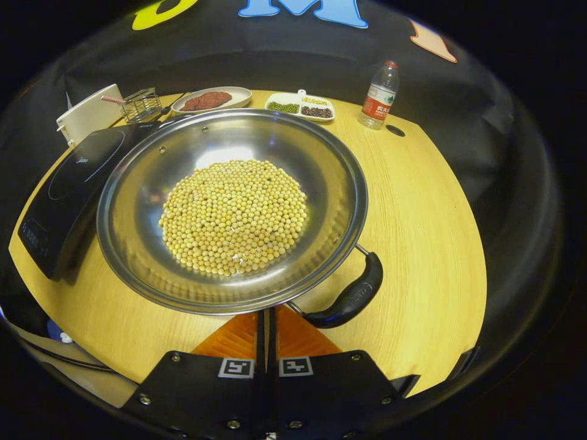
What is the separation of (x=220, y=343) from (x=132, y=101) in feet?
1.889

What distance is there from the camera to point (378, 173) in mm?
301

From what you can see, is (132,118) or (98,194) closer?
(98,194)

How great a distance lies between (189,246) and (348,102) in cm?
59.7

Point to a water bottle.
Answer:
(378,95)

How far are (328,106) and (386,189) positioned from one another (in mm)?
298

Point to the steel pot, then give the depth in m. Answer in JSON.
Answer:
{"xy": [146, 201], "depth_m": 0.175}

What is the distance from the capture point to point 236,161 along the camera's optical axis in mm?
234

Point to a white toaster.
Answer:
(88, 113)

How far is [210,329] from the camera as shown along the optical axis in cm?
14.9

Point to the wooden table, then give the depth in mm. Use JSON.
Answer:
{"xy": [421, 244], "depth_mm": 233}

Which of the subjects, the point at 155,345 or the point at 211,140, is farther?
the point at 211,140

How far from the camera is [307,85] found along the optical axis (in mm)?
446

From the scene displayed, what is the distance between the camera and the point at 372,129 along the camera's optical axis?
0.392 m

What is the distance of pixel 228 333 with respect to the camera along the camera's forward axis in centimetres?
9.0

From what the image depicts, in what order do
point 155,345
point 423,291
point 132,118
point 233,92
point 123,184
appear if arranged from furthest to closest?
1. point 233,92
2. point 132,118
3. point 423,291
4. point 123,184
5. point 155,345

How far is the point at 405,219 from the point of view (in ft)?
0.832

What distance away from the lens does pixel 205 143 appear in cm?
21.9

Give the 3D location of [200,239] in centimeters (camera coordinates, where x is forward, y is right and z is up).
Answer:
(17.7, -9.1, -2.2)

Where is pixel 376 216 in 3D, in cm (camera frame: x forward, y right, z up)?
(25.0, 11.4, 0.7)

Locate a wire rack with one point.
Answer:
(141, 104)

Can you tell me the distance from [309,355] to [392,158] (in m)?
0.384

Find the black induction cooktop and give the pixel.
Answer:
[73, 183]
